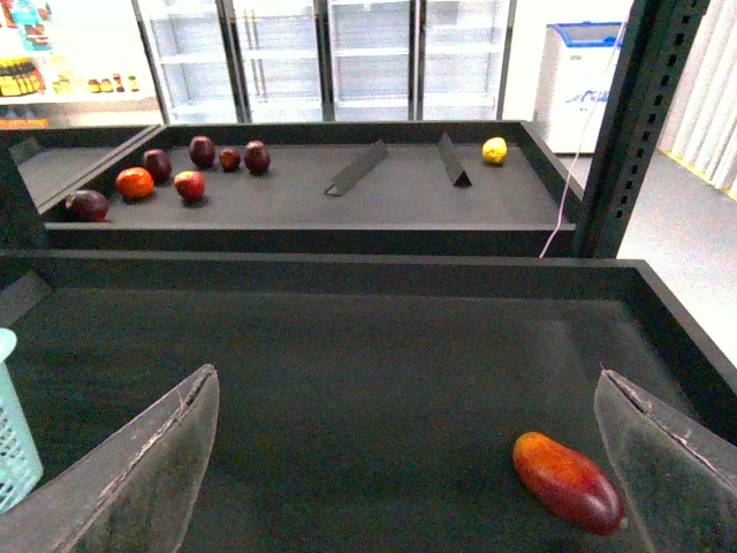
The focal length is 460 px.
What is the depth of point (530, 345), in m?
0.71
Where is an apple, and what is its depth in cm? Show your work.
Position in the image: (189, 183)
Edge pixels: (174, 186), (204, 186)
Apparent size = 204 - 174 = 30 px
Physical size ~ 7.5 cm
Distance = focal length * physical size / apparent size = 460 * 7.5 / 30 = 115.0 cm
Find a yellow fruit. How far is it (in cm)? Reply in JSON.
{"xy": [495, 149], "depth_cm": 127.6}
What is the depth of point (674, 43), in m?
0.58
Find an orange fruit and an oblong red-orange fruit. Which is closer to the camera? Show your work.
Orange fruit: pixel (135, 181), depth ~ 118.9 cm
Oblong red-orange fruit: pixel (567, 479), depth ~ 46.6 cm
Comparison: 46.6 < 118.9
Closer: oblong red-orange fruit
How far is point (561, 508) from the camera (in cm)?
46.3
